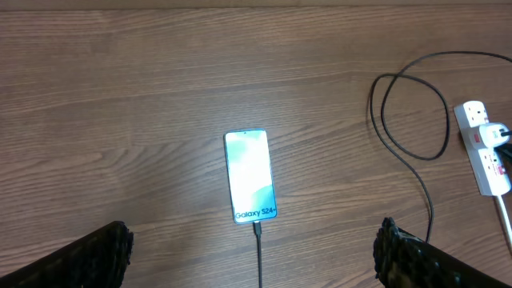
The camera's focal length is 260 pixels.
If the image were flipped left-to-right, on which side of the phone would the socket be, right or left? Left.
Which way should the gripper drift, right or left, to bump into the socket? Right.
